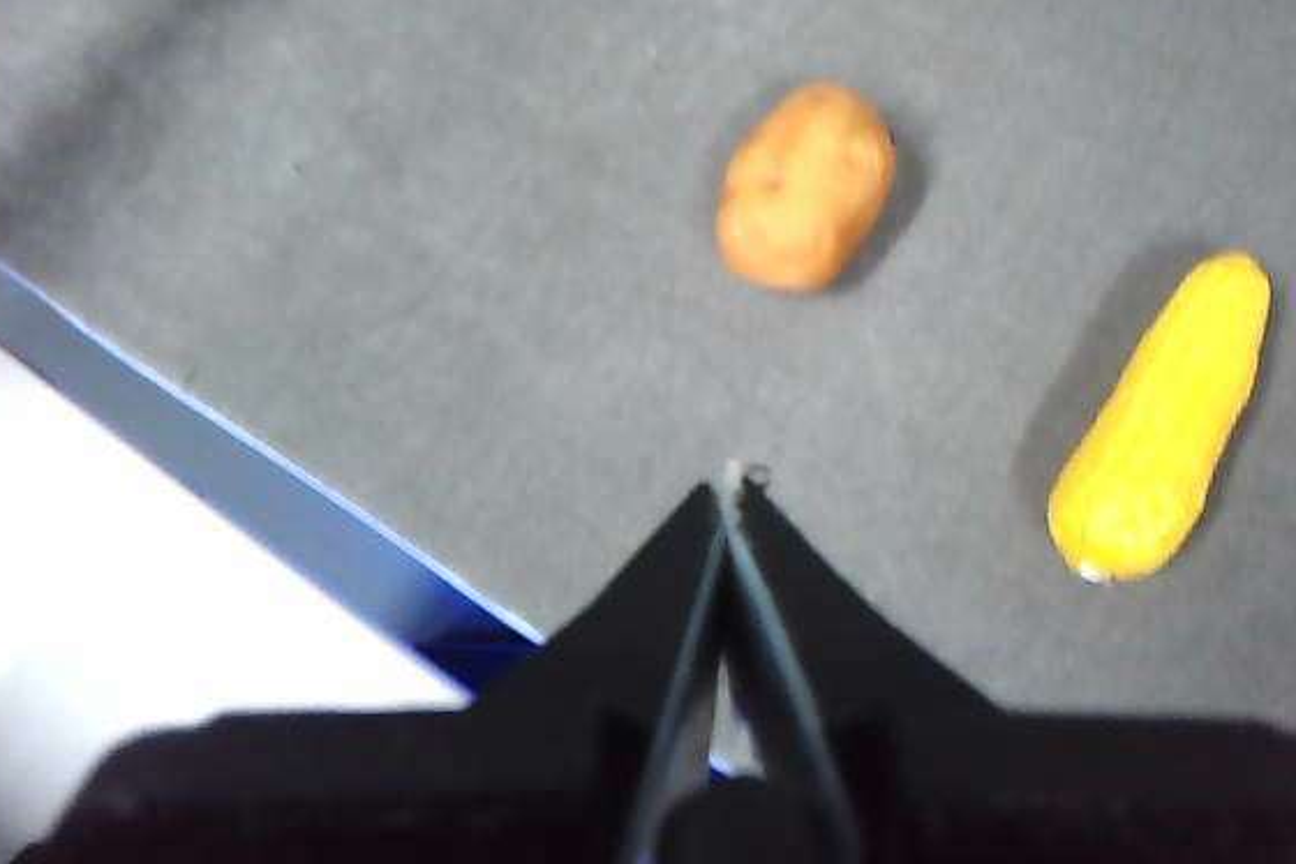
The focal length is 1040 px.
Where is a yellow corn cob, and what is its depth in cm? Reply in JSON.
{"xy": [1130, 493], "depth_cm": 35.2}
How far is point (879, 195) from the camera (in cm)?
41.9
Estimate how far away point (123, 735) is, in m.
0.405
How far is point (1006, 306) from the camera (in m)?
0.430
